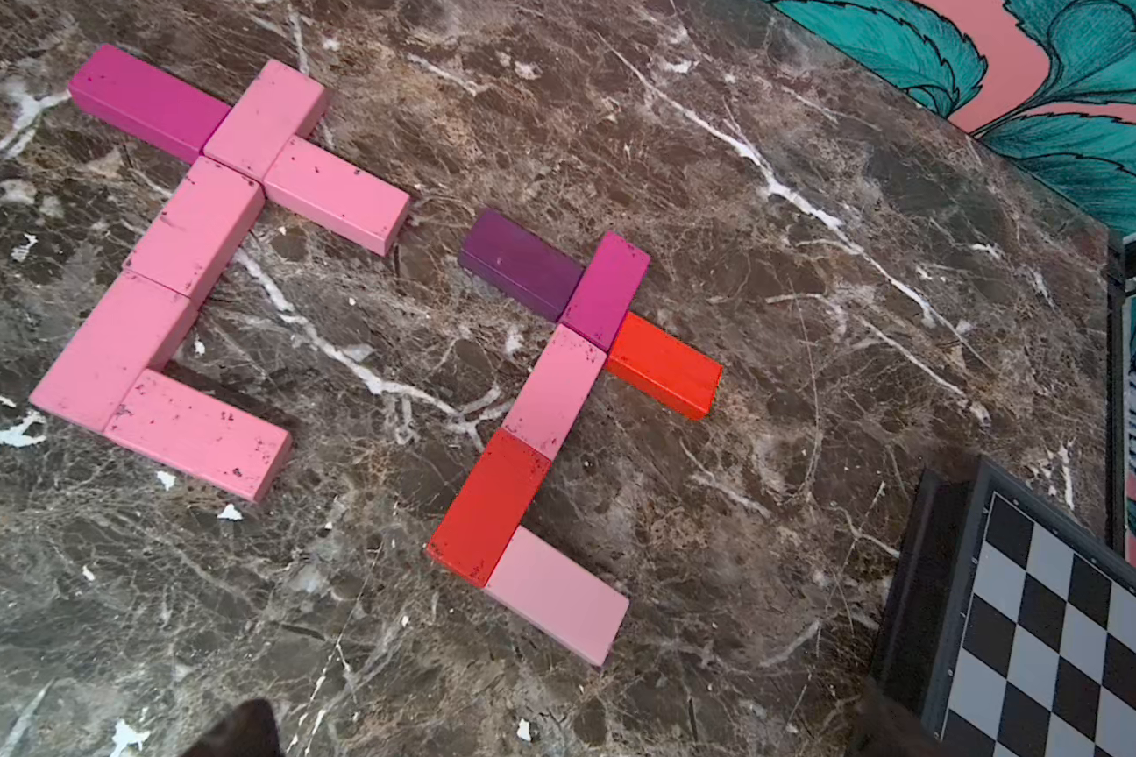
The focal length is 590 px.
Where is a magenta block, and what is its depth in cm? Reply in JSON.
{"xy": [134, 96], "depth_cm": 26.9}
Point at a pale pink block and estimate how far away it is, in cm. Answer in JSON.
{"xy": [537, 582], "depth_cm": 25.9}
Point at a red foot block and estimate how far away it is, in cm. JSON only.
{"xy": [473, 534], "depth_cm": 25.7}
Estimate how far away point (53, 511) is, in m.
0.229
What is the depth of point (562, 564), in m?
0.263
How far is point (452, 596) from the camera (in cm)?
26.1
